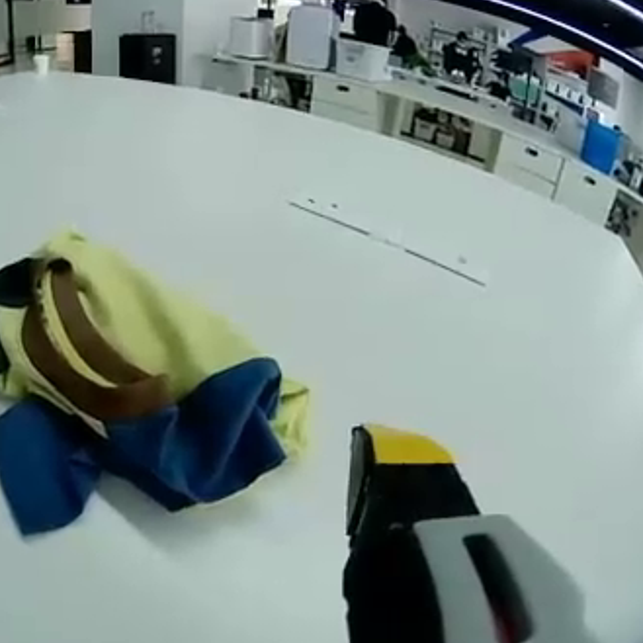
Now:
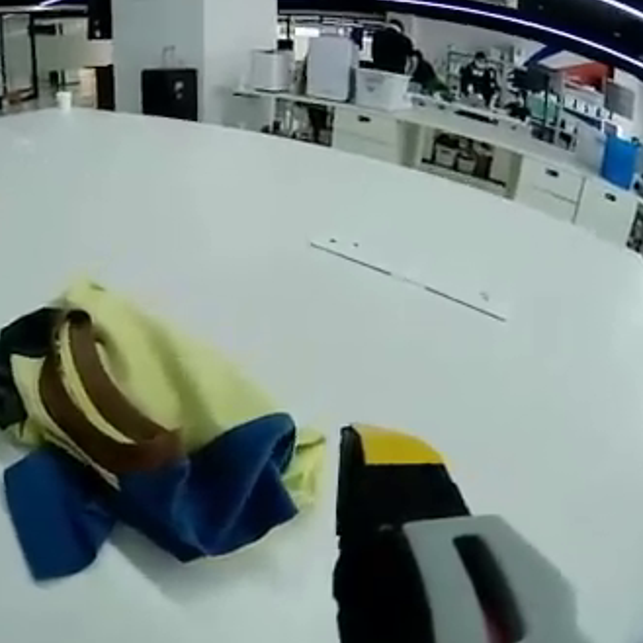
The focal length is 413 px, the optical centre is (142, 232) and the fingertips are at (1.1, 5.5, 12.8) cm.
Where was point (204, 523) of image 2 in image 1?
[194, 471]
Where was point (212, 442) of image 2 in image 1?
[197, 388]
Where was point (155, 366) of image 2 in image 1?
[138, 312]
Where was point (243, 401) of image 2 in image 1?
[227, 347]
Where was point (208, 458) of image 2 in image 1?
[193, 404]
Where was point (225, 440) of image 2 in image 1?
[211, 385]
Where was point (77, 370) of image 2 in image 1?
[59, 317]
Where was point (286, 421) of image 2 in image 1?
[271, 366]
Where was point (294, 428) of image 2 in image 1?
[279, 374]
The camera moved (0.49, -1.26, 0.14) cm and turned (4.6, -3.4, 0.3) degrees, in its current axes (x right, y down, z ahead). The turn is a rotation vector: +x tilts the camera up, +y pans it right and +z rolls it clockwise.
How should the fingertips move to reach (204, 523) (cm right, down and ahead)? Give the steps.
Match in image 1: (194, 471)
Lens distortion: too large to triangulate
Depth ≈ 16.9 cm
Right of the camera ≈ 3.1 cm
Down from the camera ≈ 14.7 cm
From the fingertips = (right, down, depth) - fingertips = (3.1, 14.7, 16.9) - (1.1, 5.5, 12.8) = (2.0, 9.2, 4.1) cm
Between the fingers? no
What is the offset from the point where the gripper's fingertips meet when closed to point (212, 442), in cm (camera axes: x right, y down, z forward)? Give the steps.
Match in image 1: (197, 388)
Lens distortion: too large to triangulate
Depth ≈ 19.5 cm
Right of the camera ≈ 3.6 cm
Down from the camera ≈ 11.0 cm
From the fingertips = (right, down, depth) - fingertips = (3.6, 11.0, 19.5) - (1.1, 5.5, 12.8) = (2.5, 5.5, 6.7) cm
Between the fingers? no
